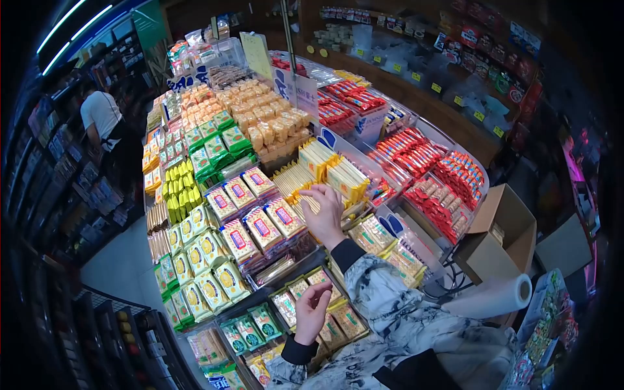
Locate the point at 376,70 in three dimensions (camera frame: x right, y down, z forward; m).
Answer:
(0.790, -1.419, 1.956)

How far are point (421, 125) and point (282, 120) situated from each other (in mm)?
910

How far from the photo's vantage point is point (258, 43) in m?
0.598

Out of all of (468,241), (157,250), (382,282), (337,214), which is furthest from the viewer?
(468,241)

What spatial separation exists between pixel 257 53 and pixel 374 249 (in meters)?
0.847

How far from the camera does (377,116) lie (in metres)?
0.785

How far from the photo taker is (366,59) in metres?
1.962

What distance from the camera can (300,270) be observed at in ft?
2.022

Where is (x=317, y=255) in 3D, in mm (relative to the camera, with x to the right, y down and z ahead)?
(25, 207, 620)

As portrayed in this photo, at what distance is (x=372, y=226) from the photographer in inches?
22.99

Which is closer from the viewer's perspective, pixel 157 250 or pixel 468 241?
pixel 157 250

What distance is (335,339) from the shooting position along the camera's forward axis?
1.462ft

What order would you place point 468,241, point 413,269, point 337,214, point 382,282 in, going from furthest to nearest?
point 468,241
point 413,269
point 337,214
point 382,282

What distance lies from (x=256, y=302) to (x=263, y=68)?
34.59 inches

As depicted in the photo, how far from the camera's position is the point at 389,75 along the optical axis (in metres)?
1.873

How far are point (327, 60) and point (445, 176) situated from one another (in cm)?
253.7

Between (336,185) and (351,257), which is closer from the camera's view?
(351,257)

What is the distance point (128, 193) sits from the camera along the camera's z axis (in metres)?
1.578

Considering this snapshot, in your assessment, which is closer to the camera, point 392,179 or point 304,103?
point 304,103

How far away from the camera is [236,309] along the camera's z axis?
0.538m

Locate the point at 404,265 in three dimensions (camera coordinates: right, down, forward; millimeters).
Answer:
(263, 207, 485)

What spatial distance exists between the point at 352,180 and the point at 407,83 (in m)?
1.913

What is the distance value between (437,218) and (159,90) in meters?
5.284
